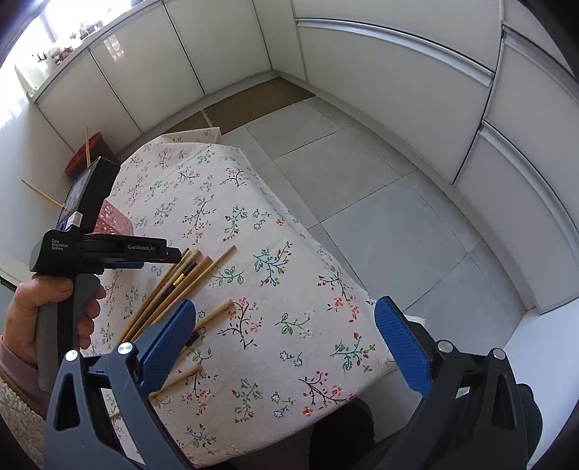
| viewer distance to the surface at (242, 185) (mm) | 321 |
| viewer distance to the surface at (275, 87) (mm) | 1016 |
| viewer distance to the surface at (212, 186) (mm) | 335 |
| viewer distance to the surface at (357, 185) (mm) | 608 |
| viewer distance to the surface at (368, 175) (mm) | 617 |
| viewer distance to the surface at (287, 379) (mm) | 191 |
